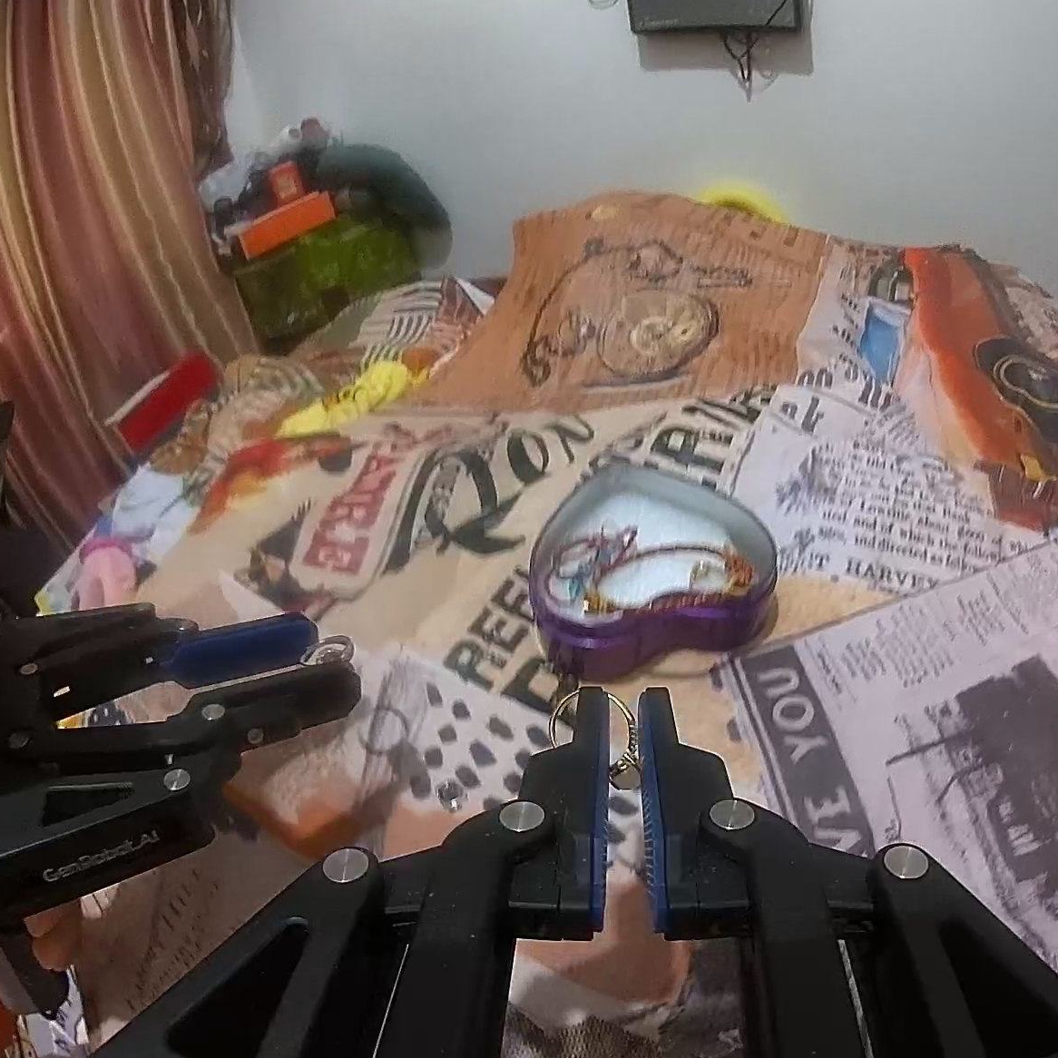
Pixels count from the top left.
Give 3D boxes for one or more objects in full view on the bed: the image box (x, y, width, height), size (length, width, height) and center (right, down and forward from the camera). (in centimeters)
purple heart-shaped tin: [530, 462, 247, 220]; [9.7, 9.4, 3.5]; [5.0, 1.3, 23.7] cm

